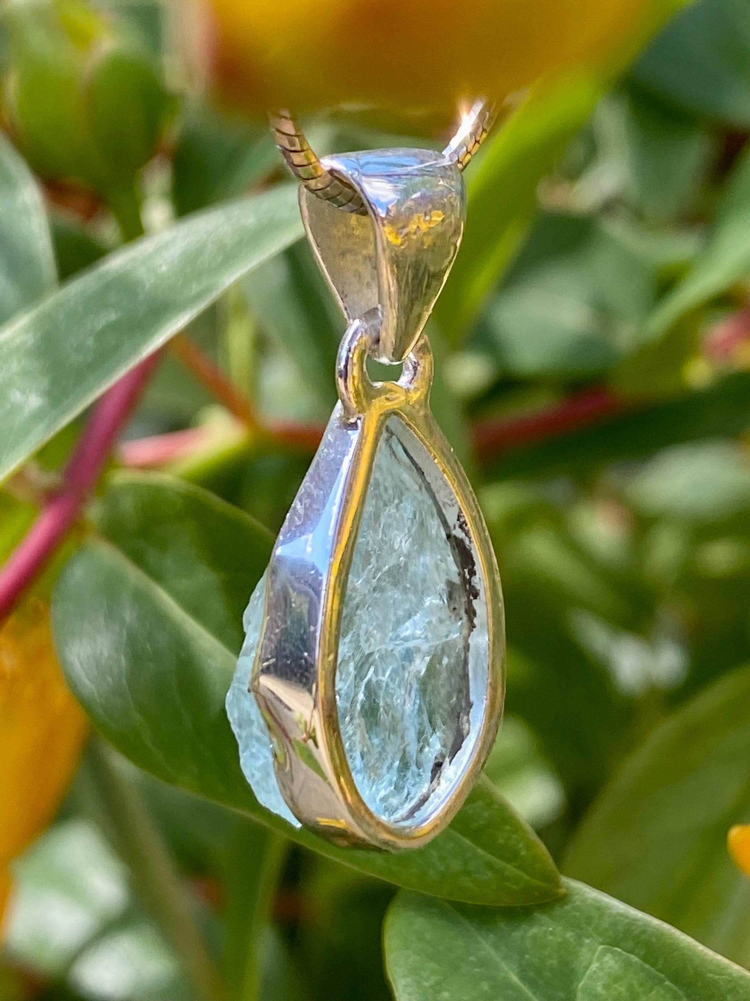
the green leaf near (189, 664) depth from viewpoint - 8 centimetres.
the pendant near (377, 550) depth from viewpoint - 8 centimetres.
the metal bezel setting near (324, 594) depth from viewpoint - 7 centimetres.
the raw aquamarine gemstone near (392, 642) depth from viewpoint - 8 centimetres.
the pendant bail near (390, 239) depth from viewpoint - 7 centimetres.
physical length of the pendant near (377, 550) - 3 centimetres.
